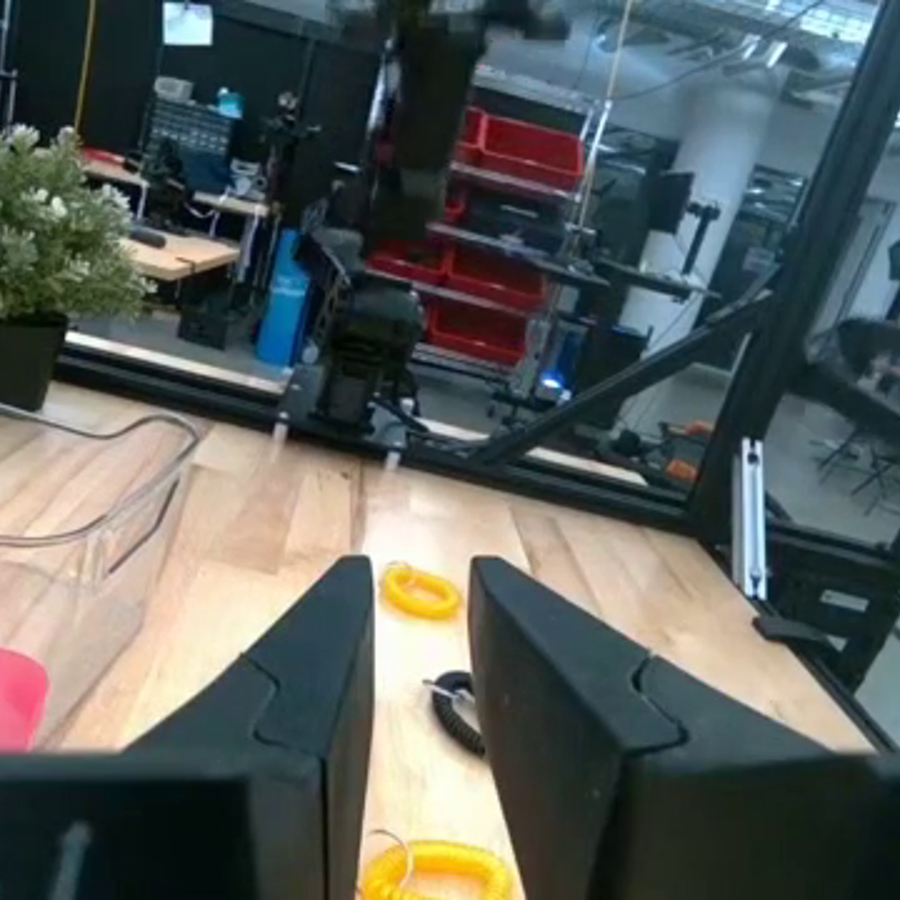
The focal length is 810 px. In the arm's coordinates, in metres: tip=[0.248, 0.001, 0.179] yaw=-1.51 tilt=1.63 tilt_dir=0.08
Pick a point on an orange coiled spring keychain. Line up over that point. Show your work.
Orange coiled spring keychain: at (441, 858)
Spot straight below the gripper: below the image
Gap right in the image ~ 0.075 m
Gap up in the image ~ 0.169 m
Image right, in the arm's axes = (cos(yaw), sin(yaw)) = (cos(-1.51), sin(-1.51)) = (0.061, -0.998)
Image up, in the arm's axes = (-sin(yaw), cos(yaw)) = (0.998, 0.061)
Move = gap right * image right + gap up * image up = 0.075 * (0.061, -0.998) + 0.169 * (0.998, 0.061) = (0.173, -0.065) m
Target = tip + move = (0.248, 0.001) + (0.173, -0.065) = (0.421, -0.064) m
Distance to move = sqrt(0.173**2 + (-0.065)**2) = 0.185 m
Already lined up (within 0.02 m)? 0.185 >= 0.02, so no
